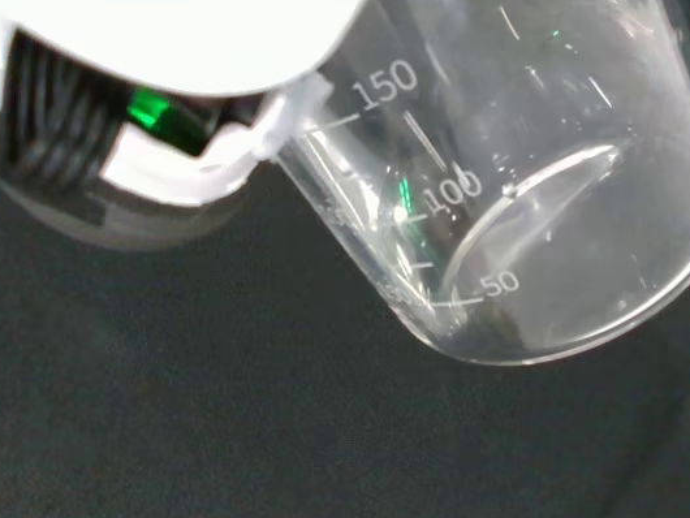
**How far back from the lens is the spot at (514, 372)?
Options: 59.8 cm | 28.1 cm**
28.1 cm

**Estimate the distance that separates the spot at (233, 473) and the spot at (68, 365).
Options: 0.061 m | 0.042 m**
0.061 m

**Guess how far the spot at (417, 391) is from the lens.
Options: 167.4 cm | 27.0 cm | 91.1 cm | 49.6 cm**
27.0 cm

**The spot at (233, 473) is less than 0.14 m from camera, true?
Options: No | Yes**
No

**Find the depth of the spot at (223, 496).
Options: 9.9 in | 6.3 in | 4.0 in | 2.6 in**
9.9 in

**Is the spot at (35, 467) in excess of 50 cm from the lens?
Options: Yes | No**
No

